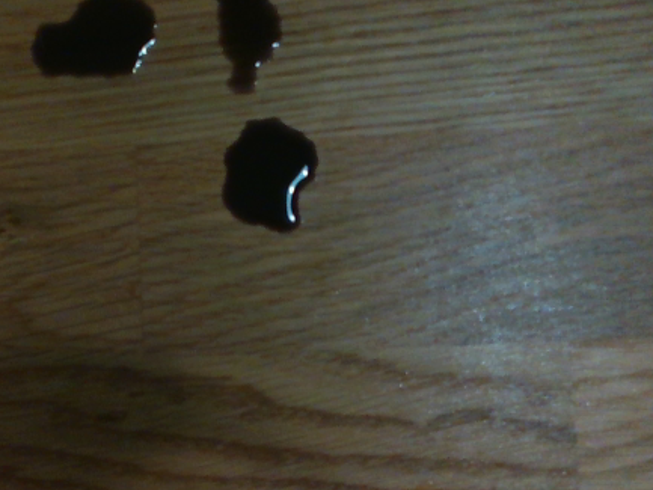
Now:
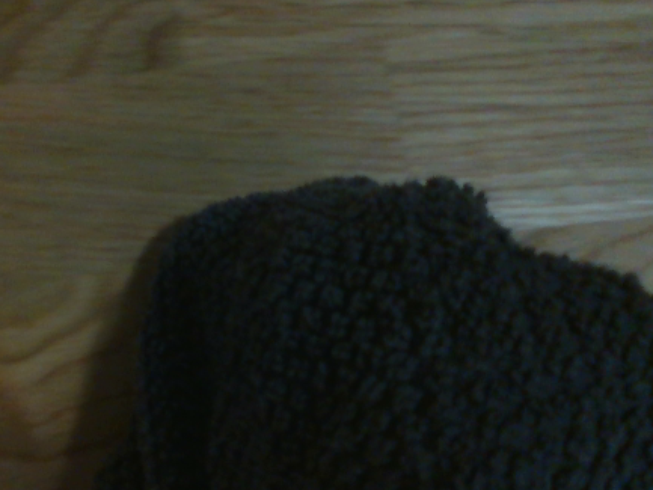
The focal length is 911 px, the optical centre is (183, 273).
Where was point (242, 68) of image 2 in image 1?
out of view
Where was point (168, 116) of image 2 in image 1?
out of view
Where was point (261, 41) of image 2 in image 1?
out of view
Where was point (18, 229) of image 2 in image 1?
out of view
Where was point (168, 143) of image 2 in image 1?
out of view
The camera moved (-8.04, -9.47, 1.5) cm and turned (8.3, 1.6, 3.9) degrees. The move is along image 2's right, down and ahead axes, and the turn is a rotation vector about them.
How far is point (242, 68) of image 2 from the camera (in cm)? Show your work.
Match in image 1: out of view, so can't triangulate
Depth by eye ~ 24.2 cm
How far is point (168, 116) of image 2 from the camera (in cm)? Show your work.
Match in image 1: out of view, so can't triangulate
Depth by eye ~ 23.9 cm
